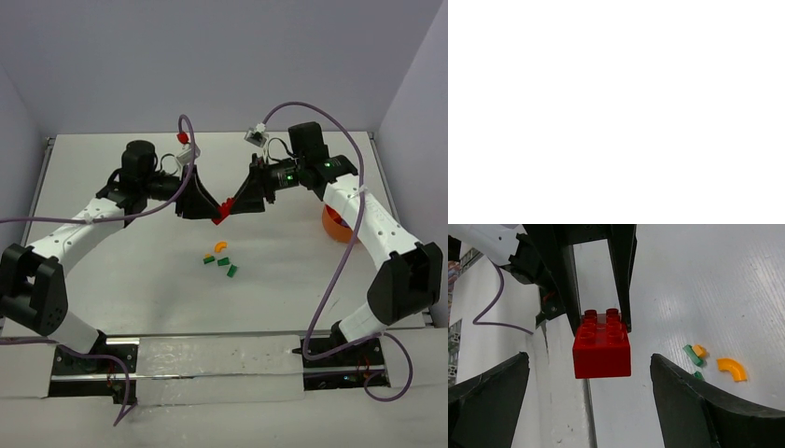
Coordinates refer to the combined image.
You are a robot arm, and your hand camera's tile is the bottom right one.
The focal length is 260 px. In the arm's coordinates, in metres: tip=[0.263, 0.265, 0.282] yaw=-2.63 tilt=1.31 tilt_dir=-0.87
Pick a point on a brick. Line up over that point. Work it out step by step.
Brick: pixel (602, 344)
Going straight down, the gripper lands at: (588, 358)
Error right in the picture ≈ 0.012 m
Error up in the picture ≈ 0.006 m
Picture right, in the arm's axes = (cos(yaw), sin(yaw)) = (cos(-2.63), sin(-2.63)) = (-0.872, -0.490)
Picture up, in the arm's axes = (-sin(yaw), cos(yaw)) = (0.490, -0.872)
Move = error right × picture right + error up × picture up = 0.012 × (-0.872, -0.490) + 0.006 × (0.490, -0.872) = (-0.008, -0.011) m
Goal = tip + move = (0.263, 0.265) + (-0.008, -0.011) = (0.255, 0.254) m
Distance to move = √((-0.008)² + (-0.011)²) = 0.014 m
Lined up already (within 0.02 m)? 0.014 < 0.02, so yes
